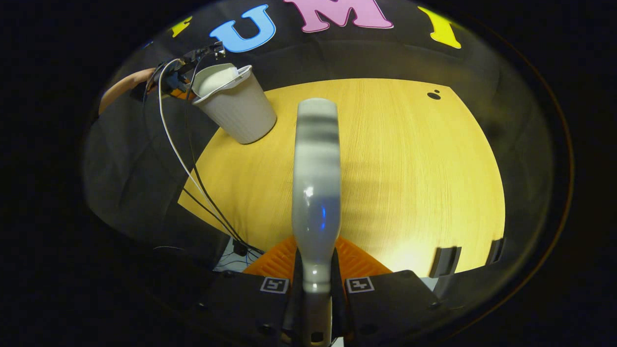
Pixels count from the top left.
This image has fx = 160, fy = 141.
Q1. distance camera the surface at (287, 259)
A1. 0.099 meters.

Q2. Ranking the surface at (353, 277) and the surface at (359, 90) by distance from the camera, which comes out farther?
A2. The surface at (359, 90).

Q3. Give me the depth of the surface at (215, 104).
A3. 0.298 meters.

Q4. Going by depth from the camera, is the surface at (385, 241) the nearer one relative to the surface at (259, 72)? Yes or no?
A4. Yes.

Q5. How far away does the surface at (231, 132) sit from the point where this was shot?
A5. 0.414 meters.

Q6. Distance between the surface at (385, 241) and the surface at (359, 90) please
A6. 0.505 meters.

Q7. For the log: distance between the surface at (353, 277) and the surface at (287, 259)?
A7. 0.050 meters.

